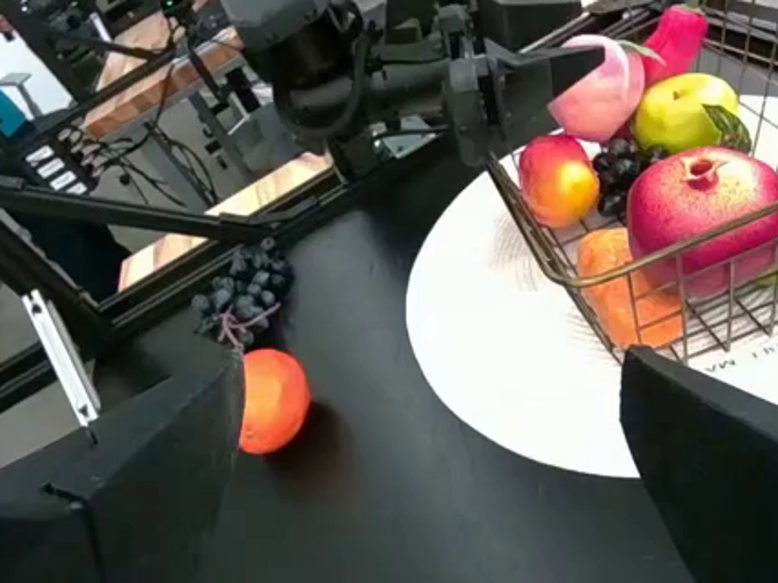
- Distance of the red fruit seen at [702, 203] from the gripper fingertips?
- 23.1 cm
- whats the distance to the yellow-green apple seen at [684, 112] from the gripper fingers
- 39.4 cm
